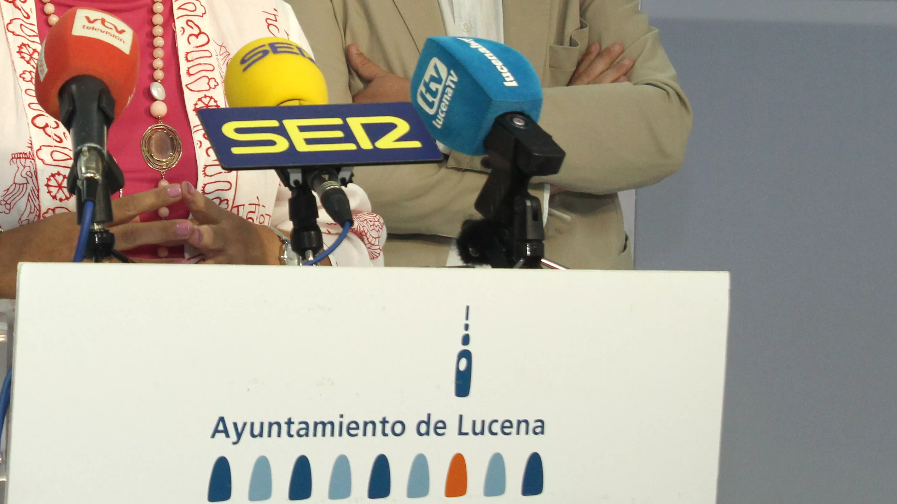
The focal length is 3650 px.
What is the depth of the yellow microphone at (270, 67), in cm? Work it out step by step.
Edges: (224, 78), (324, 78)
Real span across the view ≈ 6.3 cm
Span in pixels = 324 - 224 = 100 px
Distance = focal length · real span / span in pixels = 3650 · 6.3 / 100 = 229.9 cm
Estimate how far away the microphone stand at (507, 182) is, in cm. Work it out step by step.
Edges: (525, 114), (492, 268)
Real span across the view ≈ 9.6 cm
Span in pixels = √((525 - 492)² + (268 - 114)²) = 157 px
Distance = focal length · real span / span in pixels = 3650 · 9.6 / 157 = 223.2 cm
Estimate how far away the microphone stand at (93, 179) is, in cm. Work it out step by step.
Edges: (84, 74), (102, 259)
Real span across the view ≈ 11.2 cm
Span in pixels = √((102 - 84)² + (259 - 74)²) = 186 px
Distance = focal length · real span / span in pixels = 3650 · 11.2 / 186 = 219.8 cm
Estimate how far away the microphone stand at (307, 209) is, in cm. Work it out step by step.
Edges: (314, 167), (314, 264)
Real span across the view ≈ 6.0 cm
Span in pixels = 264 - 167 = 97 px
Distance = focal length · real span / span in pixels = 3650 · 6.0 / 97 = 225.8 cm
